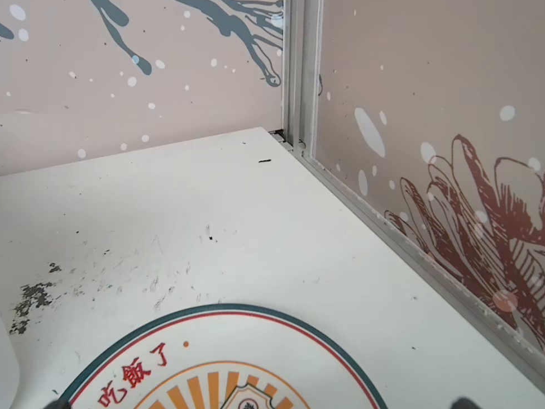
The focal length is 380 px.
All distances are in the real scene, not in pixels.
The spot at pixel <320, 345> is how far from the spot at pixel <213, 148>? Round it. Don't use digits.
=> Thirty centimetres
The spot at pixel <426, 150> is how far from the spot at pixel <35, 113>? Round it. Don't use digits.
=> Forty-three centimetres
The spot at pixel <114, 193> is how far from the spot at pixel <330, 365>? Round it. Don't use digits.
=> Twenty-eight centimetres
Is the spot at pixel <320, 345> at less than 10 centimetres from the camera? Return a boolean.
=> False
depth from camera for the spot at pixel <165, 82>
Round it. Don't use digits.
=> Forty-seven centimetres
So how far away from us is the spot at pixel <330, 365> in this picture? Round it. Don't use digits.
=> Twenty-four centimetres
